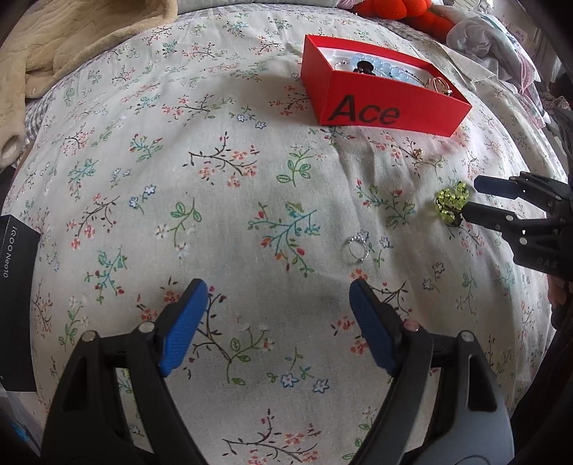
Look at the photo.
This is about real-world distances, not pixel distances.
Prompt: Next, the distance between pixel (202, 205) and pixel (442, 201). Roughly is fine. Write numbers in words.
Response: one hundred eighty-six millimetres

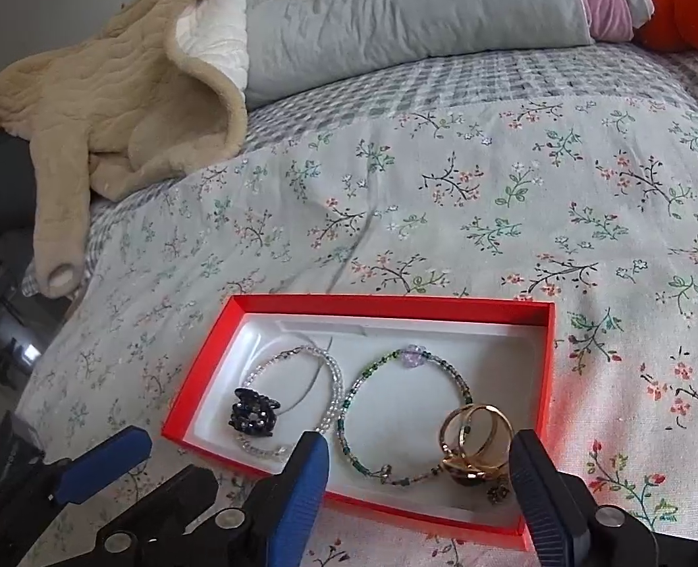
Prompt: Next, the distance between pixel (205, 350) and pixel (546, 168). Roughly is fine. Write numbers in words.
Response: two hundred eighty-four millimetres

